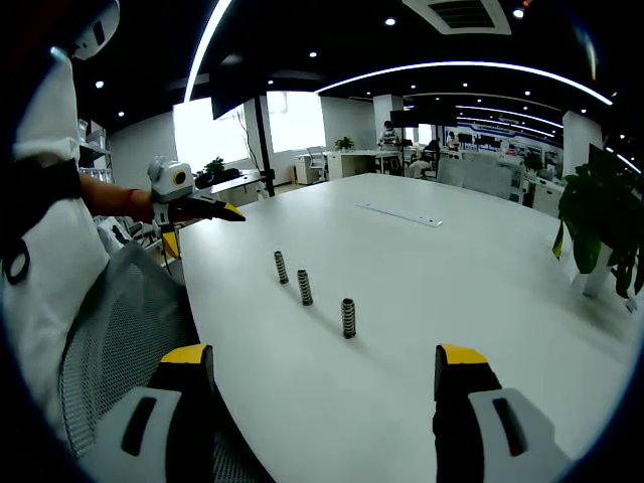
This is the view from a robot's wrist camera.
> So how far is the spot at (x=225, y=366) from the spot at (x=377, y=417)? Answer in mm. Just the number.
187
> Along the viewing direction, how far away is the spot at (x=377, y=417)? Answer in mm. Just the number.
154
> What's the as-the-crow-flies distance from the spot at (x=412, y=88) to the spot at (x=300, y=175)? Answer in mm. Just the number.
4087
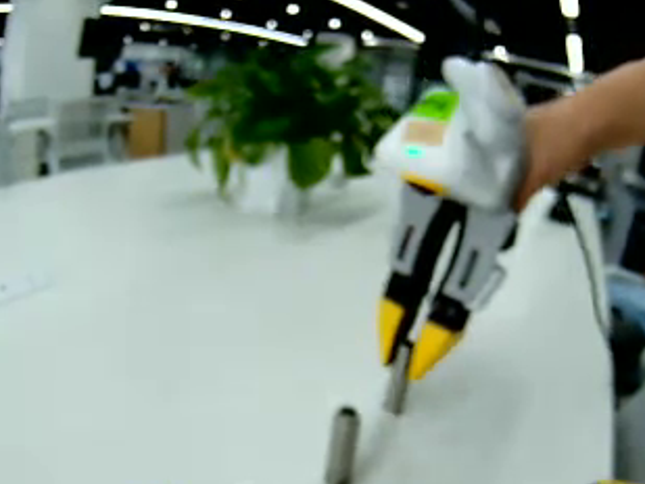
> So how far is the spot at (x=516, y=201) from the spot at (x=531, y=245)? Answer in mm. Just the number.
596
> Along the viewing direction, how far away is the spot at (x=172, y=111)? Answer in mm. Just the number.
4150
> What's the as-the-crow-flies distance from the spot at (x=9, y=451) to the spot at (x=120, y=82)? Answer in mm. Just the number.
5945
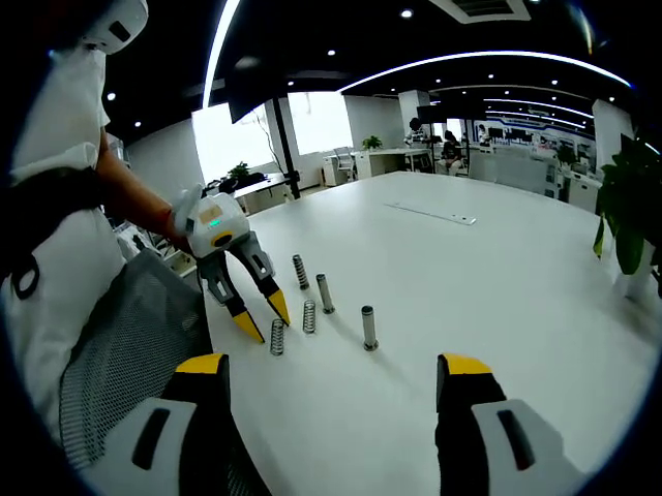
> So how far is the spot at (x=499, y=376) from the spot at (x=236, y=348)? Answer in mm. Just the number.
316
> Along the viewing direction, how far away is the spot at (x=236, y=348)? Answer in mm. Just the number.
252
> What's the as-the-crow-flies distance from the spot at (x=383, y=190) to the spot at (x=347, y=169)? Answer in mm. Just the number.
3854
